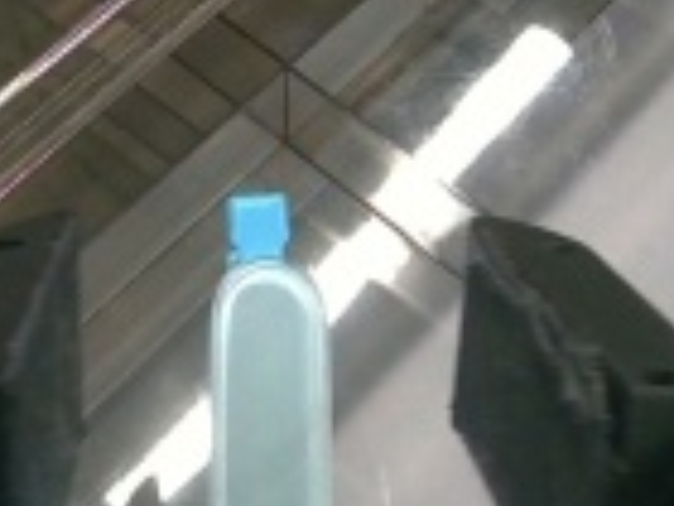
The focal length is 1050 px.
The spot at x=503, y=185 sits 9.4 in from the camera.
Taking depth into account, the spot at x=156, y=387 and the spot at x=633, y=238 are 4.2 in apart.
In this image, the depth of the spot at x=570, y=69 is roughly 10.0 in.
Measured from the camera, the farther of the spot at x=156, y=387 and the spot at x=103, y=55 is the spot at x=156, y=387.
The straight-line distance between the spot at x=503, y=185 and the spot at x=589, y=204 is 0.7 in.
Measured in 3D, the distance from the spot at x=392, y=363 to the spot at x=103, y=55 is 4.4 in.
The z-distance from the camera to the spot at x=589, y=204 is 9.4 in.
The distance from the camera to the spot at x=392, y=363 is 8.6 in.
